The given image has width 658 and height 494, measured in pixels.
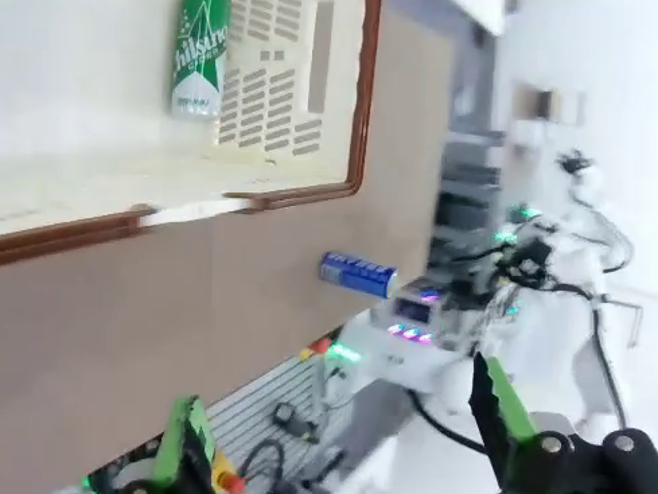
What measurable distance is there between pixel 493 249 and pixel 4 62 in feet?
8.410

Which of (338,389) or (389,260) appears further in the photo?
(338,389)

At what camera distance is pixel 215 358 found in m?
0.640

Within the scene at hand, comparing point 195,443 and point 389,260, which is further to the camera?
point 389,260

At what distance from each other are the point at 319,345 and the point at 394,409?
3.256 meters

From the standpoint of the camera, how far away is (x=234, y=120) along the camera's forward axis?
1.658 ft

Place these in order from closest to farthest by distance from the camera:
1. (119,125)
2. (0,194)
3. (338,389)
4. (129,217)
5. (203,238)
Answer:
(129,217), (0,194), (119,125), (203,238), (338,389)

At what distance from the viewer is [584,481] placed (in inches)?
3.97

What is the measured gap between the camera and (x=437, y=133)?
1114 mm

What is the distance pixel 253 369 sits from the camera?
2.361ft

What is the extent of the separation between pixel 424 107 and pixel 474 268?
72.08 inches

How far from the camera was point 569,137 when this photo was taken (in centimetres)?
376.5

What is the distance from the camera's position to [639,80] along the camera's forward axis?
10.730ft

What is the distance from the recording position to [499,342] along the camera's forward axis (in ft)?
9.623

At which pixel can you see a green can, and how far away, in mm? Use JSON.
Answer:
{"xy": [201, 53], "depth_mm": 447}

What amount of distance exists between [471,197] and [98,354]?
2585mm

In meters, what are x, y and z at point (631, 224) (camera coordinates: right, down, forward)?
(2.588, -0.199, 3.608)

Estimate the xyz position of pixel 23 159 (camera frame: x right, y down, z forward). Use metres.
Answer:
(-0.260, -0.075, 0.354)
